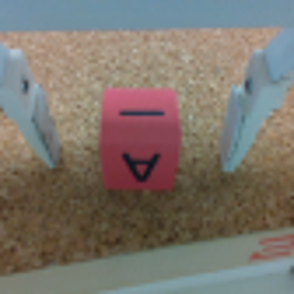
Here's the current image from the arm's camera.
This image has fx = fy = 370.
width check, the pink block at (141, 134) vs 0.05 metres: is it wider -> No
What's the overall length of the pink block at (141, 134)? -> It's about 4.5 centimetres long.
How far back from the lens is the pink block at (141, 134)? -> Roughly 15.1 centimetres.
